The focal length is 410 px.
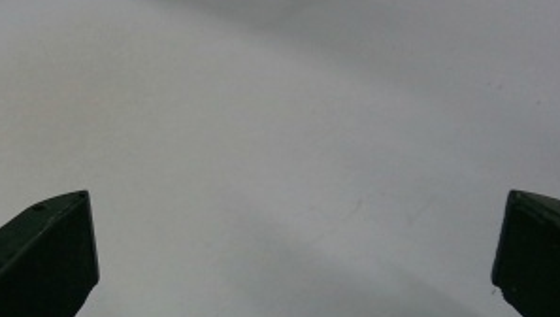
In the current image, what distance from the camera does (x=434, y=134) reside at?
0.167 metres

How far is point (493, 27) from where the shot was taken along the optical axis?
0.663 ft

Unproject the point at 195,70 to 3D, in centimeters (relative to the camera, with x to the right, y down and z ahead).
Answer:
(-4.6, -4.7, 22.1)

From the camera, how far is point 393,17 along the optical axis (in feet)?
0.722

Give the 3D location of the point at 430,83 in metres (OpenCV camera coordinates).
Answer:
(0.066, -0.033, 0.185)

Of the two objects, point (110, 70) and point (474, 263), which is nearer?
point (474, 263)

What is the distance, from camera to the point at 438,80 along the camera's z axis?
18.6cm

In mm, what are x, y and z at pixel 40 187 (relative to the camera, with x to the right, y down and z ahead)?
(-113, 14, 185)

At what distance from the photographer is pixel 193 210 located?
0.533 feet

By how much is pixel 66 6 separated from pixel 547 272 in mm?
332

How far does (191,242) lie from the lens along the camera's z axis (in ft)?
0.503

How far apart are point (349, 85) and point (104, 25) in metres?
0.178

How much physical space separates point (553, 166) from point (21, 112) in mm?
257

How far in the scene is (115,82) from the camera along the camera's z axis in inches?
8.96

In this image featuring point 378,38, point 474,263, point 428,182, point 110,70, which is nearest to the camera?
point 474,263

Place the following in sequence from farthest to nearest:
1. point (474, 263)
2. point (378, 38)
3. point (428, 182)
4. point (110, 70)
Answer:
1. point (110, 70)
2. point (378, 38)
3. point (428, 182)
4. point (474, 263)

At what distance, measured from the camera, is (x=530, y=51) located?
7.38 inches

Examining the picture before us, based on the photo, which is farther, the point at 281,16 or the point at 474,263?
the point at 281,16

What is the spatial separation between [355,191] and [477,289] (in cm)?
5.2

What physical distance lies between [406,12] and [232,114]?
4.23 inches

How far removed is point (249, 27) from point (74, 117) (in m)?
0.110

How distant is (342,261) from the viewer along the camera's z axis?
0.457 feet
